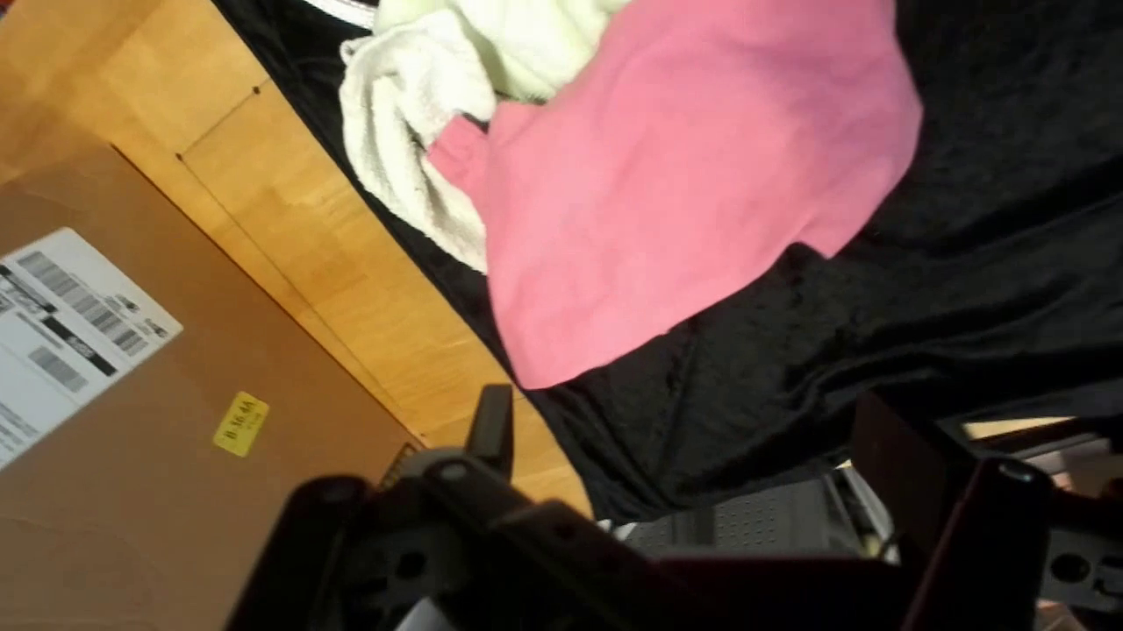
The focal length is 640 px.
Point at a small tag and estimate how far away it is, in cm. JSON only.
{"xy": [243, 419], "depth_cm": 48.4}
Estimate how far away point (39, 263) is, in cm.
42.7
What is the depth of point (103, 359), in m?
0.429
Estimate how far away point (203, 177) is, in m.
0.504
